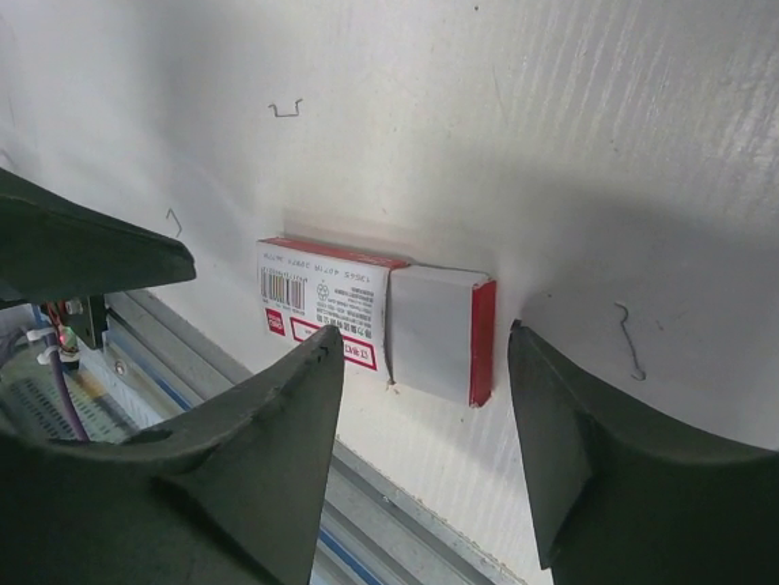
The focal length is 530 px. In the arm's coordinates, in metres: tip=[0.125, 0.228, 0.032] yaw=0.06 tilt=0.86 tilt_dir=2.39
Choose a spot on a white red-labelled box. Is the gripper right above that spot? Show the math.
White red-labelled box: at (416, 324)
Going straight down, the gripper lands at: (440, 330)
Gap right in the picture ≈ -0.008 m
Gap up in the picture ≈ -0.001 m
Picture right, in the arm's axes = (cos(yaw), sin(yaw)) = (cos(0.06), sin(0.06)) = (0.998, 0.060)
Picture up, in the arm's axes = (-sin(yaw), cos(yaw)) = (-0.060, 0.998)
Move = gap right × picture right + gap up × picture up = -0.008 × (0.998, 0.060) + (-0.001) × (-0.060, 0.998) = (-0.008, -0.001) m
New position = tip + move = (0.125, 0.228) + (-0.008, -0.001) = (0.117, 0.227) m
Distance to move = √((-0.008)² + (-0.001)²) = 0.008 m
Lined up (within 0.02 m)? 0.008 < 0.02, so yes
